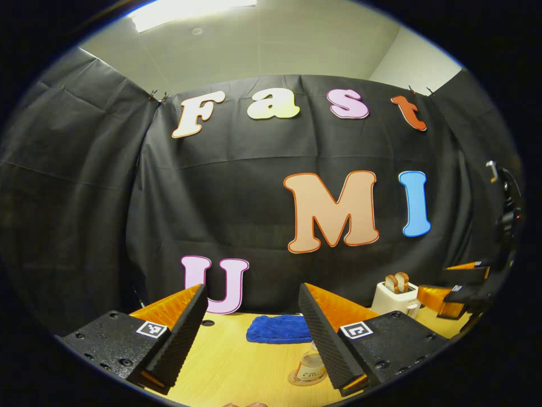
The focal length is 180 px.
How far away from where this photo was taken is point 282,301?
59.4 centimetres

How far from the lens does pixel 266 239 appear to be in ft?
2.022

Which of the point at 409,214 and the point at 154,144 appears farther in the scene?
the point at 154,144

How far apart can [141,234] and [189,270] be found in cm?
28.3

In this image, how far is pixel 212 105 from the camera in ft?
2.394

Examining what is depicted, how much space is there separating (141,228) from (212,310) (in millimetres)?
490

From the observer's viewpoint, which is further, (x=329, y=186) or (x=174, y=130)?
(x=174, y=130)

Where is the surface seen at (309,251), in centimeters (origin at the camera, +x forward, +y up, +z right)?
(59.0, -18.6, 13.5)

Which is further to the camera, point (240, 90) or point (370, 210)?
point (240, 90)

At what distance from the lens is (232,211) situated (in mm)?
627

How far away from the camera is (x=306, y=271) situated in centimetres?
59.3

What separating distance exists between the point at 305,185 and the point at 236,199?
249mm

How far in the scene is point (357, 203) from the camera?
583mm

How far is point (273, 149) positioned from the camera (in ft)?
2.125

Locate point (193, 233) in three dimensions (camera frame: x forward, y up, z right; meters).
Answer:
(0.629, -0.130, -0.289)

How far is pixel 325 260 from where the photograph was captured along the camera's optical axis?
1.918ft

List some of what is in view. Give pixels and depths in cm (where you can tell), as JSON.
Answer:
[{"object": "folded blue towel", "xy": [279, 329], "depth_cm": 43.8}, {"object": "small clear water bottle", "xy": [311, 366]}, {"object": "white toaster", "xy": [394, 295], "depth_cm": 37.0}, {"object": "wooden table", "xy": [233, 362]}]

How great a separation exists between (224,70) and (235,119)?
25.32 inches
